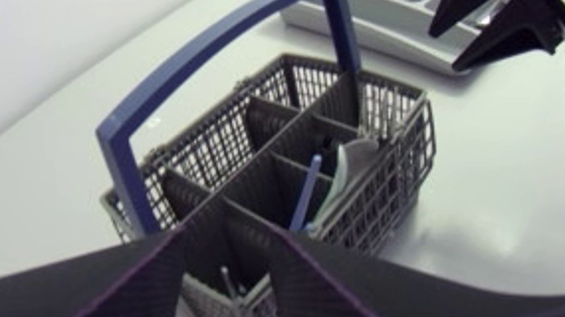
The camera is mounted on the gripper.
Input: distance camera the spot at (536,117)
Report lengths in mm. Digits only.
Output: 451
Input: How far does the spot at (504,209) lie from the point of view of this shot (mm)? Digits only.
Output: 378
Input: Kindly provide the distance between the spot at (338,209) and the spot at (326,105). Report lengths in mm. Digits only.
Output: 113
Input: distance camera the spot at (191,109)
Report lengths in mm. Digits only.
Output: 587
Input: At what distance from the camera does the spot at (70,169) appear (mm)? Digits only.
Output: 537
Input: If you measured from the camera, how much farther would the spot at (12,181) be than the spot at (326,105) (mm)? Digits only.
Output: 185
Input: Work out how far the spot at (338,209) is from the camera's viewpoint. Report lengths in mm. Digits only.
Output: 271
